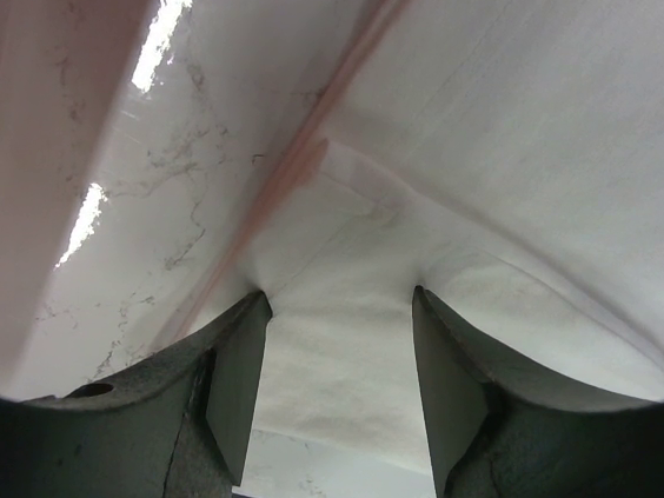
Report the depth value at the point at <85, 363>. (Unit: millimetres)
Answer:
about 175mm
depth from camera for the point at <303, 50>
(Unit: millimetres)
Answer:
about 105mm
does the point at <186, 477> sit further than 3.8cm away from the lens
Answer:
yes
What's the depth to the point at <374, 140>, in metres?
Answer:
about 0.120m
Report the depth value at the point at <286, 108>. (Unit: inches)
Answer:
about 4.5in
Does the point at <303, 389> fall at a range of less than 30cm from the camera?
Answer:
yes
